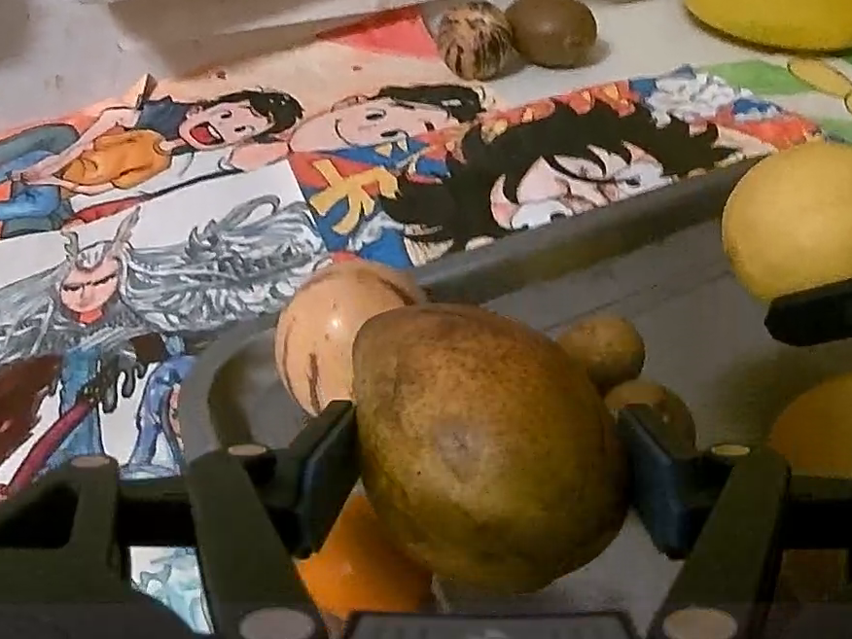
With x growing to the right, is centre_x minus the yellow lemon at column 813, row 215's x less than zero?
yes
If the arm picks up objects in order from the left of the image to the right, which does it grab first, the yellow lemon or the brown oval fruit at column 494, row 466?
the brown oval fruit
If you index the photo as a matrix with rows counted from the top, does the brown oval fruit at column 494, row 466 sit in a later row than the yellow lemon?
yes
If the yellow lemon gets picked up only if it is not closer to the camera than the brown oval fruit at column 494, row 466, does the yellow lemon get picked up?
yes
